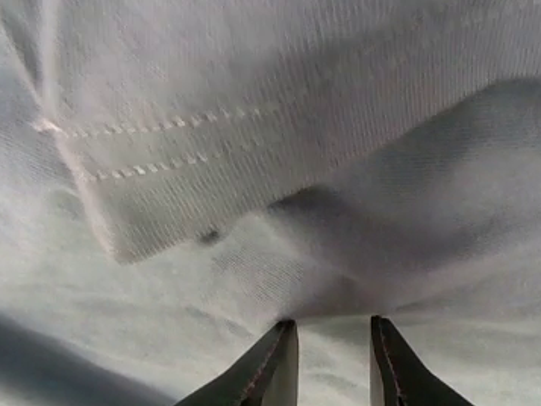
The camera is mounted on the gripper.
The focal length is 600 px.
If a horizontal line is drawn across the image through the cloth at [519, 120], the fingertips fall below it.
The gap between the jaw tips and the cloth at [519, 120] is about 0.068 meters.
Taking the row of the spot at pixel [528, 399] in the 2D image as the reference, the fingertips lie above it.
